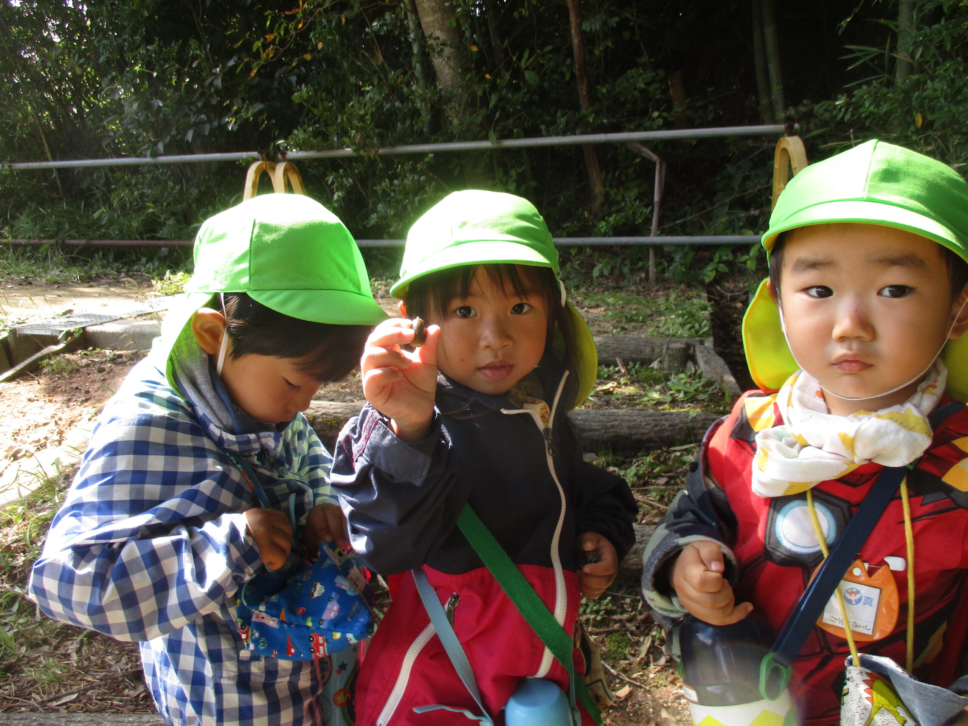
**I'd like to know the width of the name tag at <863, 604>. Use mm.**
74 mm.

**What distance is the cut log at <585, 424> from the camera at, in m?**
1.415 m.

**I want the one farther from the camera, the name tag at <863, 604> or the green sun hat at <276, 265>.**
The green sun hat.

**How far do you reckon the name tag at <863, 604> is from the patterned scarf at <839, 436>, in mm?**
157 mm.

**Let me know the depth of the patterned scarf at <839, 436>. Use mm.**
698 mm.

